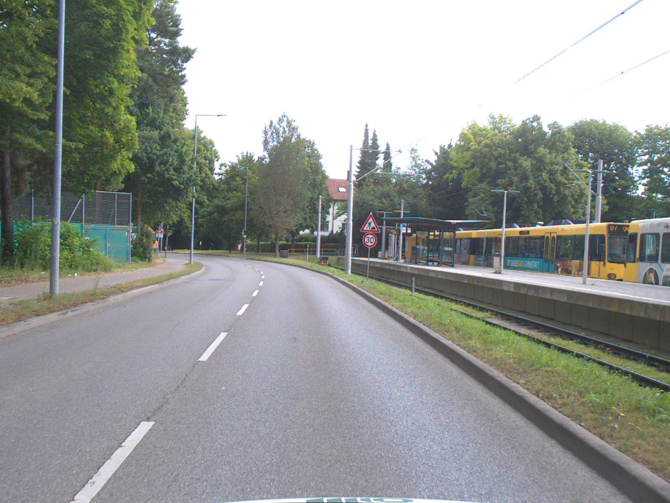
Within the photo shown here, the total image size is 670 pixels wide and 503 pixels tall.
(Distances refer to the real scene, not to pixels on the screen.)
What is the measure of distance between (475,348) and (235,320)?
241 inches

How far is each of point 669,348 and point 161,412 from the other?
1339 centimetres

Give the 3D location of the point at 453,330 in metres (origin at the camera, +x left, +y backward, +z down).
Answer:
(-1.97, -11.31, 1.25)

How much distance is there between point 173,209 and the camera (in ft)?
144

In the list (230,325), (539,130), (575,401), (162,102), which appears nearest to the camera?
(575,401)

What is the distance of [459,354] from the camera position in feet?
30.0

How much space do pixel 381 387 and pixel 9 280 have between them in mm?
16528

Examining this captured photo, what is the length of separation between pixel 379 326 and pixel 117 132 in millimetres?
11496

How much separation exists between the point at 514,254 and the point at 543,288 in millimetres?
20177

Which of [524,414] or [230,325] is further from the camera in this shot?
[230,325]

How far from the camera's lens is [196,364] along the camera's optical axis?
28.5ft

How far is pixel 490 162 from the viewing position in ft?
217

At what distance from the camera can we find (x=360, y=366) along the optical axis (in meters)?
8.75

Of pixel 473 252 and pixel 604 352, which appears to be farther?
pixel 473 252

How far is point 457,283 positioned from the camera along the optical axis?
109ft

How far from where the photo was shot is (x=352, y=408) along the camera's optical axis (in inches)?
256

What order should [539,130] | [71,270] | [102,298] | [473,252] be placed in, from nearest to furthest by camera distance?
[102,298]
[71,270]
[473,252]
[539,130]

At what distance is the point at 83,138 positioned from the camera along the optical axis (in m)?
21.0

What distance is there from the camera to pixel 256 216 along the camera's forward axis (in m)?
71.5

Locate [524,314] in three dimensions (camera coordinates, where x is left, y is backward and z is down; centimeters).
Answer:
(-636, -2288, 202)

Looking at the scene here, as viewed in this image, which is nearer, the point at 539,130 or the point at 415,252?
the point at 415,252

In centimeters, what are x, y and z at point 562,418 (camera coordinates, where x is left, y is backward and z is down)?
(-186, -558, 130)

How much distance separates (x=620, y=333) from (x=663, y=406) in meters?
13.0
